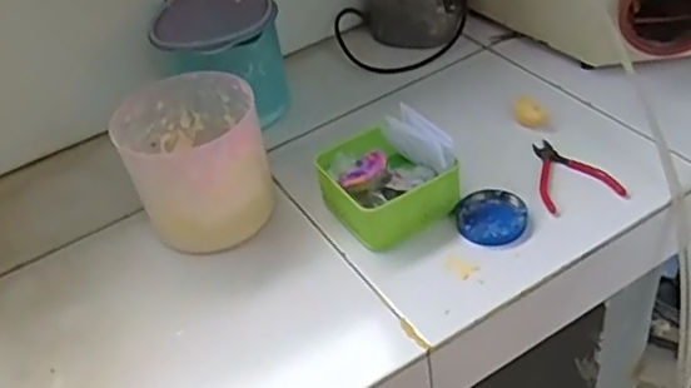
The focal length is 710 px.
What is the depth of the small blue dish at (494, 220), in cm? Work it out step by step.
Endpoints: (451, 212), (528, 212)
Physical size ≈ 8.8 cm
Apparent size = 528 − 451 = 77 px
Depth = focal length × physical size / apparent size = 710 × 8.8 / 77 = 81.1 cm
